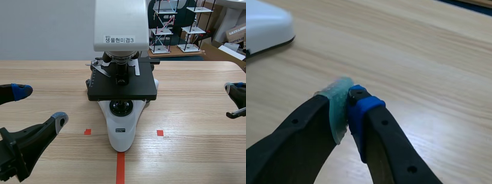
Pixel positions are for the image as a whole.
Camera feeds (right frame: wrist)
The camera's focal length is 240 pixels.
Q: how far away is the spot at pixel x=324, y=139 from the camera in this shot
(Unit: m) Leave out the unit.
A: 0.108
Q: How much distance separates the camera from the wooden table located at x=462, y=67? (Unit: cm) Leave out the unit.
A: 34.0
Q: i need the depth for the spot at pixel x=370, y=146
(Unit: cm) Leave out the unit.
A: 9.8
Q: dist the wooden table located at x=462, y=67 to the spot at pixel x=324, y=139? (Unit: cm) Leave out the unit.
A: 28.5
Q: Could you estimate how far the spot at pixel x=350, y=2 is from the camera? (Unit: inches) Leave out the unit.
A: 15.7
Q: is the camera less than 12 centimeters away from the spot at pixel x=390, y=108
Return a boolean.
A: false
